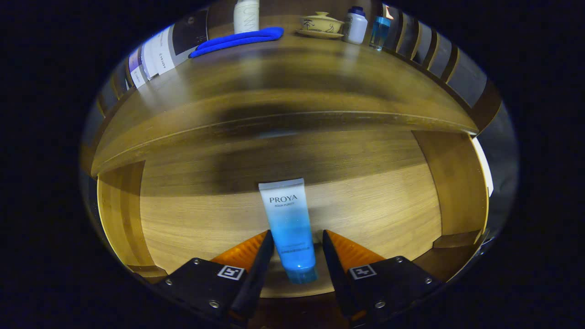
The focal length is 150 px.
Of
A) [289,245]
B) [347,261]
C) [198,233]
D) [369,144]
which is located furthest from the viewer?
[369,144]

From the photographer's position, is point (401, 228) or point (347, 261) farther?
point (401, 228)

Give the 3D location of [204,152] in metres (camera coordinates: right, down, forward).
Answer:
(-0.121, -0.027, 0.169)

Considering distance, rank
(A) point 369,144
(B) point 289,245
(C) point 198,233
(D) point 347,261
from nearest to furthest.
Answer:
(D) point 347,261 < (B) point 289,245 < (C) point 198,233 < (A) point 369,144

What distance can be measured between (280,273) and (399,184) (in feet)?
0.63

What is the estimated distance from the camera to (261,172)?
162 millimetres

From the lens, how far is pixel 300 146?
17.5 cm

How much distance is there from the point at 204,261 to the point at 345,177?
0.538 feet

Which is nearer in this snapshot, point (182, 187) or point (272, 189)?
point (272, 189)

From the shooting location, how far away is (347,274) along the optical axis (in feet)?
0.21

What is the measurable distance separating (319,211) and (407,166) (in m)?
0.15

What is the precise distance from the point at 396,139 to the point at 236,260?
258 mm

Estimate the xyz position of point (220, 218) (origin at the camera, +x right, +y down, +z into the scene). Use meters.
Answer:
(-0.082, 0.060, 0.141)

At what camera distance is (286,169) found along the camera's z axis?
6.49 inches

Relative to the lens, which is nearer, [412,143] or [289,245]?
[289,245]

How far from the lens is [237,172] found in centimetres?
16.0

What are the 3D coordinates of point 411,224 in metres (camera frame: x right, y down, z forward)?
(0.156, 0.083, 0.145)

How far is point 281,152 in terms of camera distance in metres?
0.17

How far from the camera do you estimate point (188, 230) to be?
13.1 cm

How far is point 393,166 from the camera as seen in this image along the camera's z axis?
173mm

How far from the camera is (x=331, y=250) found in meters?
0.11

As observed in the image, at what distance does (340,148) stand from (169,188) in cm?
23.5
